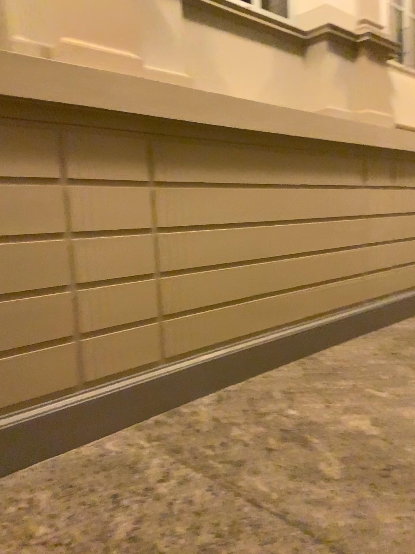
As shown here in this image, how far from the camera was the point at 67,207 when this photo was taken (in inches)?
104

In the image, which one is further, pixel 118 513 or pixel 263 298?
pixel 263 298

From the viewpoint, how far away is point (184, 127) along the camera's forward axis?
319cm

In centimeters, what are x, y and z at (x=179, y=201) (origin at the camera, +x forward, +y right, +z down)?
(323, -19, -49)

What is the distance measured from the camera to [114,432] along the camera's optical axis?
9.25 feet

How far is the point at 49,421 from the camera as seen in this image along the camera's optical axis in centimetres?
258

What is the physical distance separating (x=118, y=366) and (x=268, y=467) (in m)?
1.15

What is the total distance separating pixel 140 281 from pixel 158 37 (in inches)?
68.6

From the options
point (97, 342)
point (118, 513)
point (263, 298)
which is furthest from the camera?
point (263, 298)

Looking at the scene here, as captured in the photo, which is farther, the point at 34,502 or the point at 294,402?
the point at 294,402

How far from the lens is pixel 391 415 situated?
287cm

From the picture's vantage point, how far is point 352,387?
3.36 metres

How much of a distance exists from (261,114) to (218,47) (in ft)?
2.68

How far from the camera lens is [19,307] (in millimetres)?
2484

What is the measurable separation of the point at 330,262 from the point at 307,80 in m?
1.83

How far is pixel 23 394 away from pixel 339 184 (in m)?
3.57

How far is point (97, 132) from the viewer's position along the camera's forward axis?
275cm

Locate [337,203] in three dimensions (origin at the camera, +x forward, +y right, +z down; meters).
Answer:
(4.68, 1.33, -0.69)

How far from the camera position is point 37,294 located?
2551mm

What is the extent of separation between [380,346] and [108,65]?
333cm

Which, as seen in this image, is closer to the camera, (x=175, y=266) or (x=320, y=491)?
(x=320, y=491)

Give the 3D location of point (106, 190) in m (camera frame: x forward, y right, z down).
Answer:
(2.82, -0.62, -0.49)

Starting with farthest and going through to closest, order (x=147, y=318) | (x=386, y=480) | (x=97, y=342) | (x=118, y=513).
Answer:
(x=147, y=318)
(x=97, y=342)
(x=386, y=480)
(x=118, y=513)
